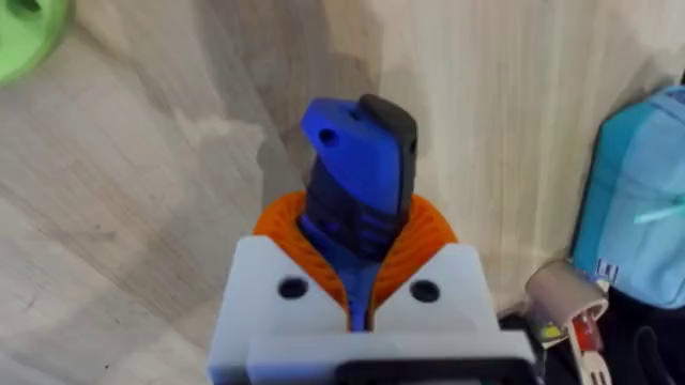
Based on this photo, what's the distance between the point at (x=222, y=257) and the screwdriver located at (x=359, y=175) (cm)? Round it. 16 centimetres
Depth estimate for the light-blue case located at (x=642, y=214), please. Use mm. 322 millimetres
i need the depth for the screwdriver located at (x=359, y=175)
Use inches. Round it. 6 inches
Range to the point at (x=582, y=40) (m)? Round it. 0.26 metres
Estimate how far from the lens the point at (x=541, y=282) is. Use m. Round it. 0.44 metres
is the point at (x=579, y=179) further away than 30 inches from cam No
